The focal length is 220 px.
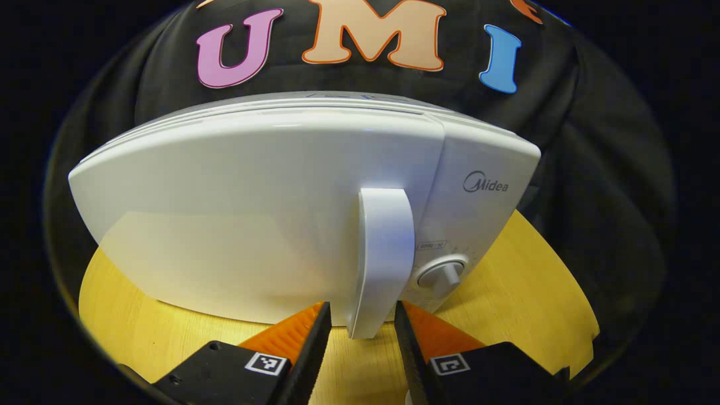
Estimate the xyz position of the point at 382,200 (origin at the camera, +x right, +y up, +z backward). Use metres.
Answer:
(0.009, 0.001, -0.085)

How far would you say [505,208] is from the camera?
0.356 ft

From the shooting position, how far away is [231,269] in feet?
0.40

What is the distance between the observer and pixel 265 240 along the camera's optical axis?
0.11 m

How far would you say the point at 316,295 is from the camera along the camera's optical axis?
0.475 feet

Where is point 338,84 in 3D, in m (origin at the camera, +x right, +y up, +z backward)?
(-0.054, 0.337, -0.456)

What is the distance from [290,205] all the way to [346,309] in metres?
0.12

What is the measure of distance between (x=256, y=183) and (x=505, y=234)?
44.9cm

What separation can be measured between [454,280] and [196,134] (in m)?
0.17

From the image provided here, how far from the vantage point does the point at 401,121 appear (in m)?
0.08

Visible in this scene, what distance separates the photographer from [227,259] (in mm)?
116

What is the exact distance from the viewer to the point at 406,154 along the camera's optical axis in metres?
0.08

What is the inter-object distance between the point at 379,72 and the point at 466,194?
491 millimetres

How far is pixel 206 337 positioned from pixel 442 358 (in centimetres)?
26.6

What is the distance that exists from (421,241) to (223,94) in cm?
65.8

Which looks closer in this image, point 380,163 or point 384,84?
point 380,163

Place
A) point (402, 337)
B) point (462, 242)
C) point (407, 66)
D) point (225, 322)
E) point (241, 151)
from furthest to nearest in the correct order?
point (407, 66), point (225, 322), point (462, 242), point (402, 337), point (241, 151)

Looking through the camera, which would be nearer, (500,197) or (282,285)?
(500,197)

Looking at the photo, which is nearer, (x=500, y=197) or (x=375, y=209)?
(x=375, y=209)

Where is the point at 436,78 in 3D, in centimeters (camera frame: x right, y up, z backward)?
(19.5, 36.5, -43.2)

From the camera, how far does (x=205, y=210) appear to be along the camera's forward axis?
0.09 m

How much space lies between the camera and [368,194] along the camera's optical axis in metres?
0.09

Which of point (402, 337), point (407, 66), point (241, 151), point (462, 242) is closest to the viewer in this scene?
point (241, 151)
